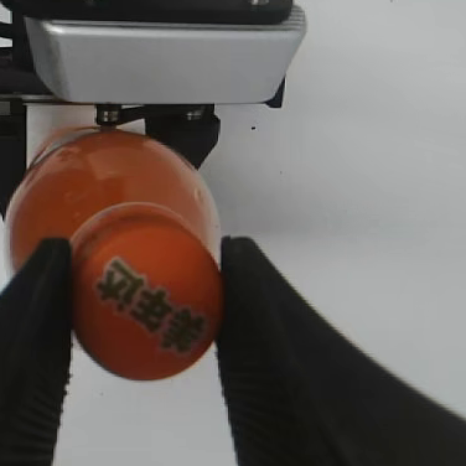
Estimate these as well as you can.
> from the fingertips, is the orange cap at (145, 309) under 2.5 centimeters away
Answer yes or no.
yes
